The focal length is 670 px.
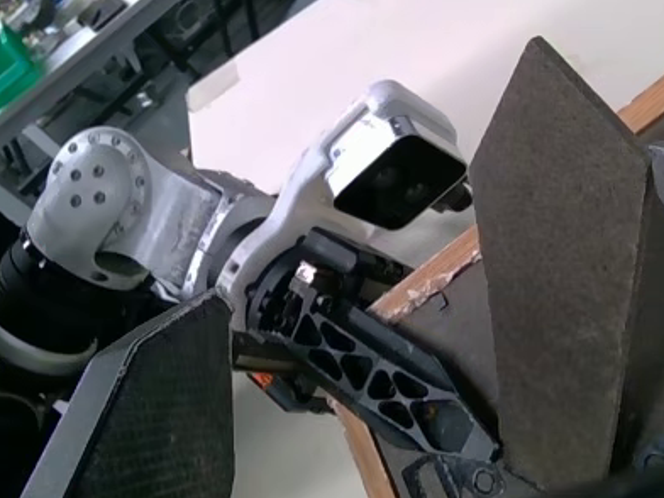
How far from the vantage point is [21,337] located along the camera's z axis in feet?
1.011

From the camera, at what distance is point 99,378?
81mm

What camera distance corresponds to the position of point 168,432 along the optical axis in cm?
8.3

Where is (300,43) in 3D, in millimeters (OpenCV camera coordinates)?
(-26, -173, 557)

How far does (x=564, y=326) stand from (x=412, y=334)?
0.270 feet

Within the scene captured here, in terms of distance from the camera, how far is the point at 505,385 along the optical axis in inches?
5.98

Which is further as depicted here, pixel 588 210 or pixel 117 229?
pixel 117 229

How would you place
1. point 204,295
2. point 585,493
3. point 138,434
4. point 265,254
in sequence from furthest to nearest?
point 265,254 > point 204,295 > point 138,434 > point 585,493

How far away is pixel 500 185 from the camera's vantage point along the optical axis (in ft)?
0.422

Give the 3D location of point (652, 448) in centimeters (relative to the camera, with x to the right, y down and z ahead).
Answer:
(6.9, 4.3, 14.1)

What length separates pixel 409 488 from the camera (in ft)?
0.620

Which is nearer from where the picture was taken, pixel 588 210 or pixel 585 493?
pixel 585 493

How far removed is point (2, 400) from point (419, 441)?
21.8 centimetres

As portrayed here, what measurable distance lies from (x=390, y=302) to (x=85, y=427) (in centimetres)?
14.4

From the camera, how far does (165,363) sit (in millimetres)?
88

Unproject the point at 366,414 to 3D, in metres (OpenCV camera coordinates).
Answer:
(0.010, 0.048, 0.200)

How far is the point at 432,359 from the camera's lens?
0.193 meters

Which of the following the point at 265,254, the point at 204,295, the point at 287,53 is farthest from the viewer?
the point at 287,53

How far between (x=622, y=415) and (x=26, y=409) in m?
0.281

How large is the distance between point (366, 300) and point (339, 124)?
0.210 ft

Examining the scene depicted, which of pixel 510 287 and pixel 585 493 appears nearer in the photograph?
pixel 585 493

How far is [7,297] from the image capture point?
30.0 centimetres

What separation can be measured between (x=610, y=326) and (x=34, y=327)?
10.39 inches
